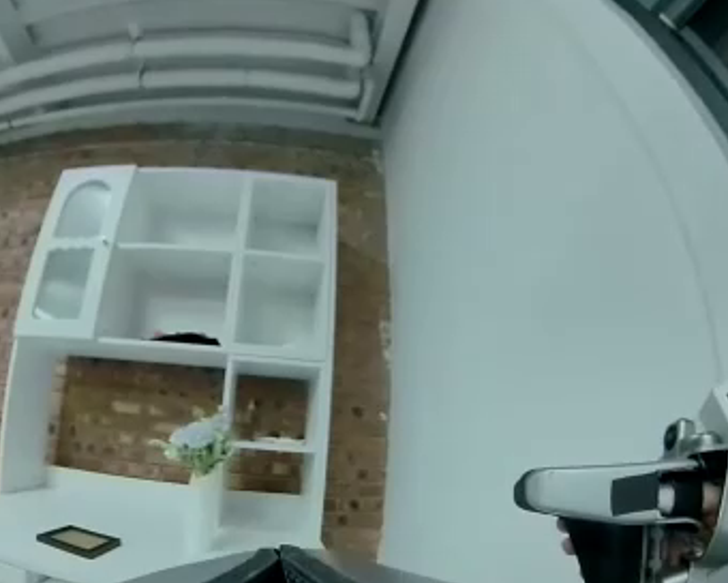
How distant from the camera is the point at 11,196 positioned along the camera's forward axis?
1052 millimetres

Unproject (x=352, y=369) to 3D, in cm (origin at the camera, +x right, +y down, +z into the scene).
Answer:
(-3.7, 28.9, 121.0)

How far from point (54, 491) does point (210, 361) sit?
709mm

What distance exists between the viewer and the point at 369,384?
1208 mm

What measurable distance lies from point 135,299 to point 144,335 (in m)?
0.144

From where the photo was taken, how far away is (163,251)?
2.940 ft

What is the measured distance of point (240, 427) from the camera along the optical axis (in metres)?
0.985

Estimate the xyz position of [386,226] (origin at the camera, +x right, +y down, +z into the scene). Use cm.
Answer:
(10.3, -29.2, 153.6)

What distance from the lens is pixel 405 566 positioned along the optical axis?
79.9 centimetres

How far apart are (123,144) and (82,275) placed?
967 millimetres

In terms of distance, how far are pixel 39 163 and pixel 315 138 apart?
142.8cm

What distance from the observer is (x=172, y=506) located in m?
0.732

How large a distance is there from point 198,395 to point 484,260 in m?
0.989

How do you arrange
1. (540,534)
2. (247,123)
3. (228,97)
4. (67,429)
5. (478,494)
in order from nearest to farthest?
(540,534) < (478,494) < (67,429) < (228,97) < (247,123)

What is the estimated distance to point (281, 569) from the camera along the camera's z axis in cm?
7.4

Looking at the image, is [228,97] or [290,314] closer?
[290,314]

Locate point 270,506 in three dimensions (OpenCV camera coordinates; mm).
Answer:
(-268, 678, 844)

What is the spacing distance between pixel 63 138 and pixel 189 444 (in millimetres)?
1851

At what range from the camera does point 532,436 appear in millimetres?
600

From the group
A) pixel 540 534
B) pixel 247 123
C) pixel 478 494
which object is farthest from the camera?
pixel 247 123

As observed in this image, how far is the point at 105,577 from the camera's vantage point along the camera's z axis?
10.68 inches

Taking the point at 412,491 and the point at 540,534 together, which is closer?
the point at 540,534
